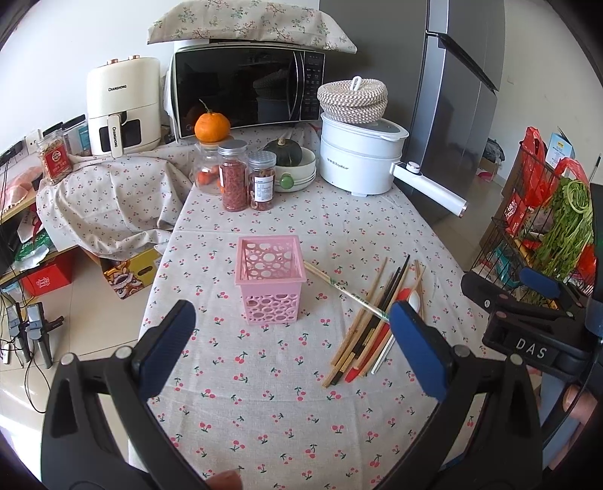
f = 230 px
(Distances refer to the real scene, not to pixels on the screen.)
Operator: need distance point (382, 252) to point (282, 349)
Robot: roughly 26.7 centimetres
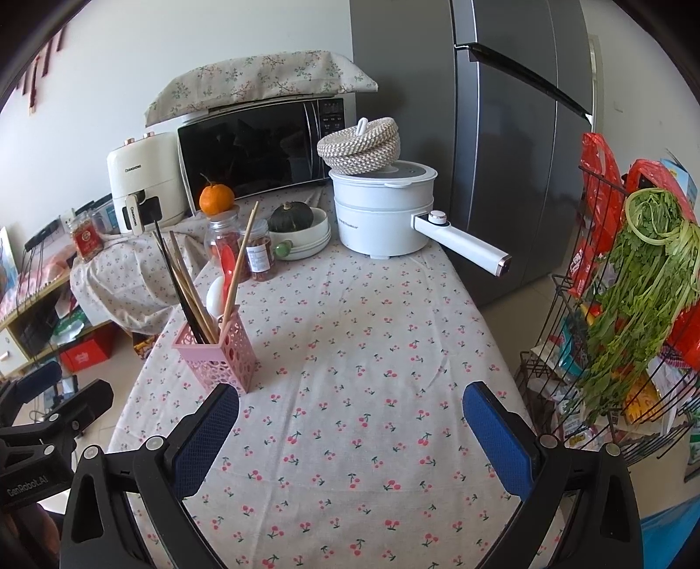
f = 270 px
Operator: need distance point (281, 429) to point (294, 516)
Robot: roughly 11.1 centimetres
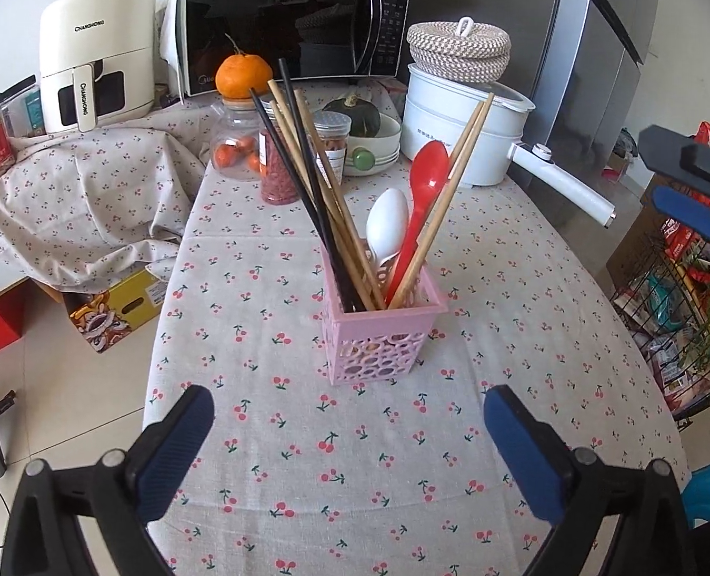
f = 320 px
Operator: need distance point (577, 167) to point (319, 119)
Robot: roughly 86.1 centimetres
